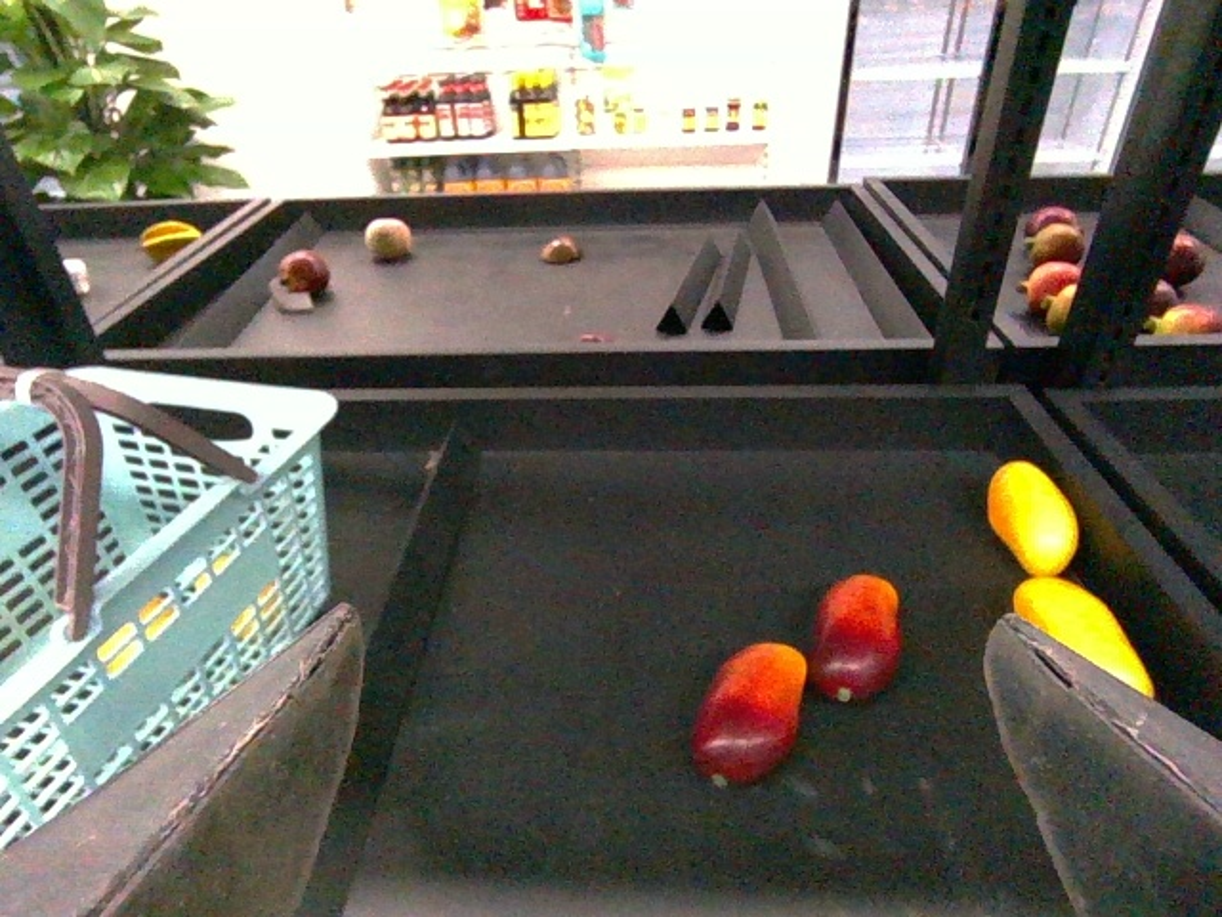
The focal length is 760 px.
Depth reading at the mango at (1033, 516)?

66.6 cm

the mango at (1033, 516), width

6.7 cm

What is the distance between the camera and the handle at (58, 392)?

34.7 cm

